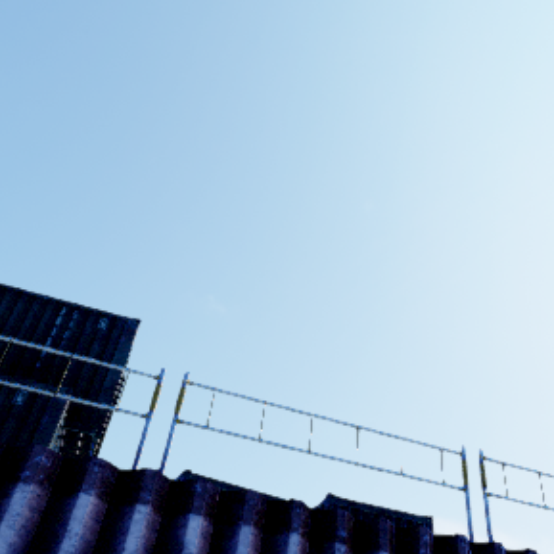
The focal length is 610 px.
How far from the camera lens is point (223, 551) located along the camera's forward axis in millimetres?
5968

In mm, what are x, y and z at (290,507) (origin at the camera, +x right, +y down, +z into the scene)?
(194, 2371, 6350)

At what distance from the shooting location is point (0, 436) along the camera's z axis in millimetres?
9619

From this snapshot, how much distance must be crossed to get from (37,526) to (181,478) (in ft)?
21.9

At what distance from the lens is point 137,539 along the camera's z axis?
572 centimetres

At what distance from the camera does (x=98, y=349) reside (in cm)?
1254

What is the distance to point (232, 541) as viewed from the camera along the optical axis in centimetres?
599

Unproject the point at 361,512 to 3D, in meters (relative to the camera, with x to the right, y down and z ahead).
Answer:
(1.83, 4.85, 12.44)

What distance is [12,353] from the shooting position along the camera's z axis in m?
12.0

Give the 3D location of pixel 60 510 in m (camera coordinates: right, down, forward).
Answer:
(-1.84, 2.07, 5.79)

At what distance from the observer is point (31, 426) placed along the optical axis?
32.3 ft

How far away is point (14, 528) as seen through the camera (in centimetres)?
551

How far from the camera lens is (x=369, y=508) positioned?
12.5m
